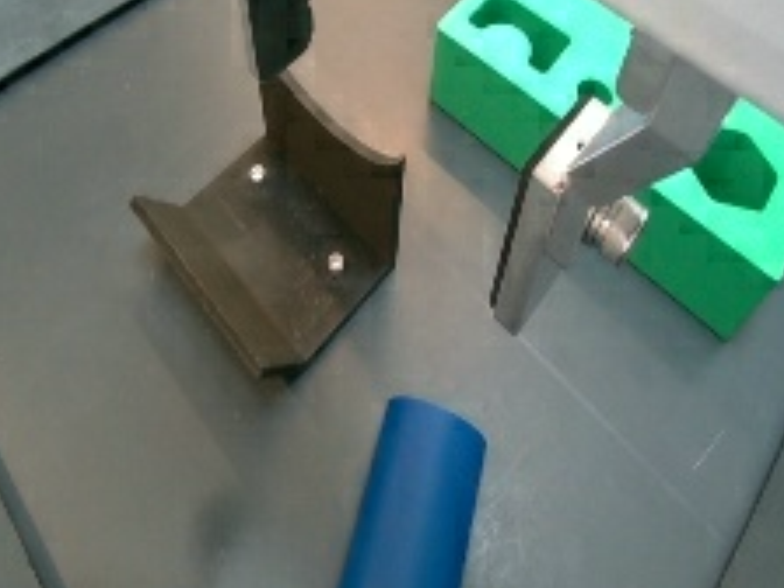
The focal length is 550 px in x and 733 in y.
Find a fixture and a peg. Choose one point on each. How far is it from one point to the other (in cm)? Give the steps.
Fixture: pixel (274, 253), depth: about 33.9 cm
Peg: pixel (411, 544), depth: about 23.9 cm
Difference across the image: about 12.3 cm
Depth difference = 33.9 - 23.9 = 10.0 cm
Straight-line distance = sqrt(difference across the image^2 + depth difference^2) = sqrt(12.3^2 + 10.0^2) = 15.9 cm
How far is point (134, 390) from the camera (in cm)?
30.7
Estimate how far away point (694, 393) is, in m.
0.31
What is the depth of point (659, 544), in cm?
27.3
